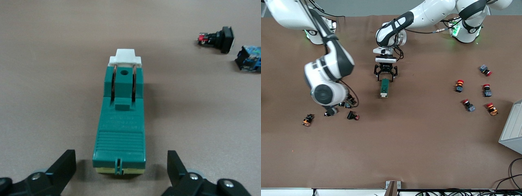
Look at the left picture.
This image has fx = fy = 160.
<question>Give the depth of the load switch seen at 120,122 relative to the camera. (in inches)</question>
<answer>5.9 inches</answer>
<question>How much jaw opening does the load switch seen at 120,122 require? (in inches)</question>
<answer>1.7 inches</answer>
